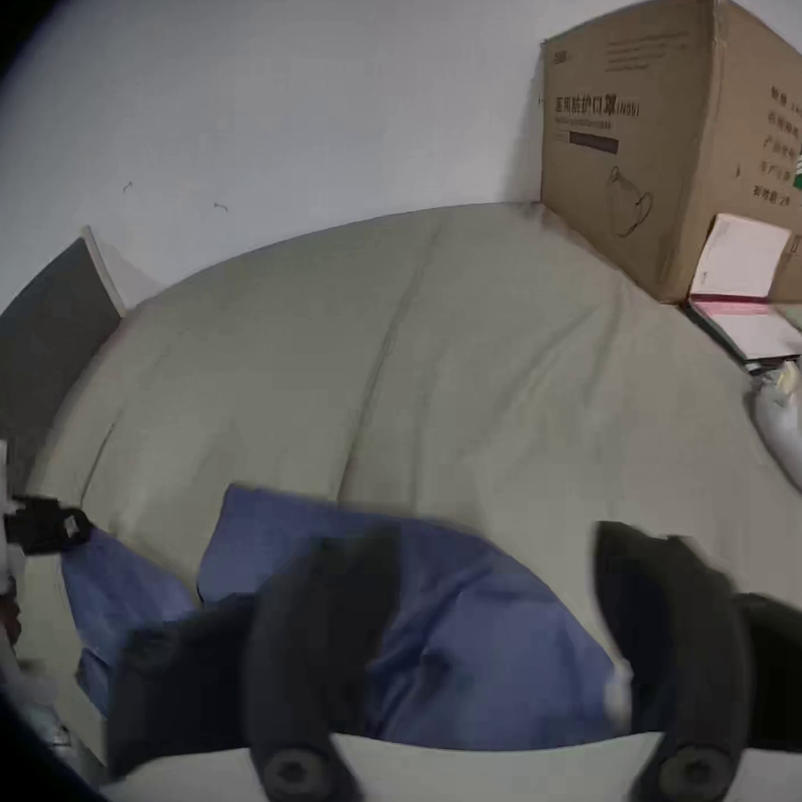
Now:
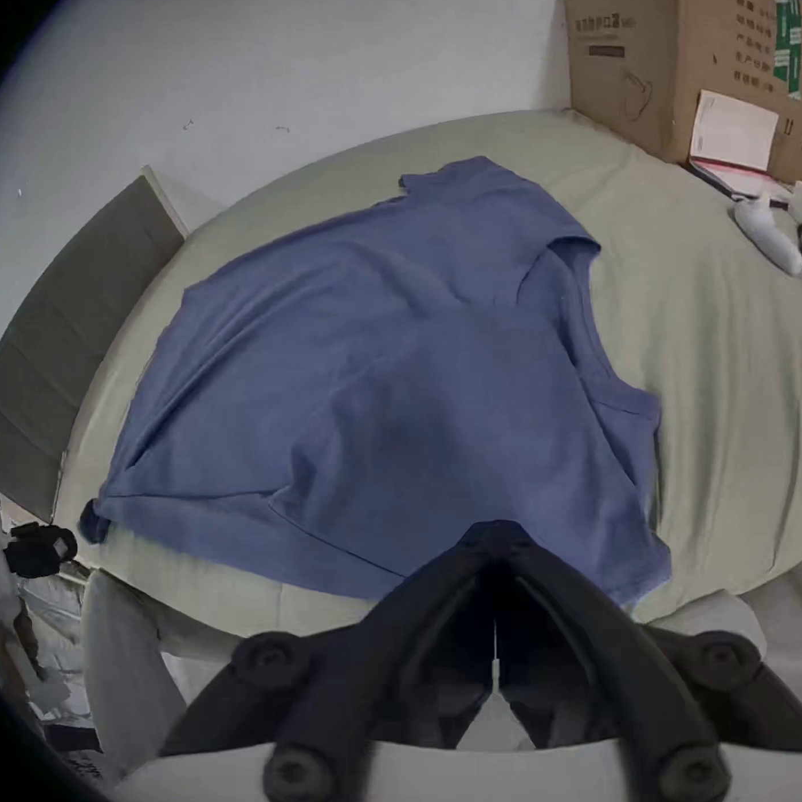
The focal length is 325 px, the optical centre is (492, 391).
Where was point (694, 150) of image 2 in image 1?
[695, 287]
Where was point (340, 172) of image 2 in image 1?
[269, 284]
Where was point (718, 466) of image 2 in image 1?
hidden
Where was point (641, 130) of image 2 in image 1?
[631, 251]
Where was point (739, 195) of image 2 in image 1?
[752, 364]
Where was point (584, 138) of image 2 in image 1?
[561, 260]
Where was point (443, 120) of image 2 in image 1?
[397, 210]
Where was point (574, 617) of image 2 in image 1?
on the gripper
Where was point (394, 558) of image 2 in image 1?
out of view
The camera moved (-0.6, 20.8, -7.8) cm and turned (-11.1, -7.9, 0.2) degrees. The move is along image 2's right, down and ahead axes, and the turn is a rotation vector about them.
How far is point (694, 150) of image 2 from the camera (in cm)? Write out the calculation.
Match in image 1: (695, 287)
Lens distortion: too large to triangulate
Depth by eye ≈ 41.6 cm
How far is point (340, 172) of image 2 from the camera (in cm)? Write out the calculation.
Match in image 1: (269, 284)
Lens distortion: too large to triangulate
Depth by eye ≈ 60.4 cm
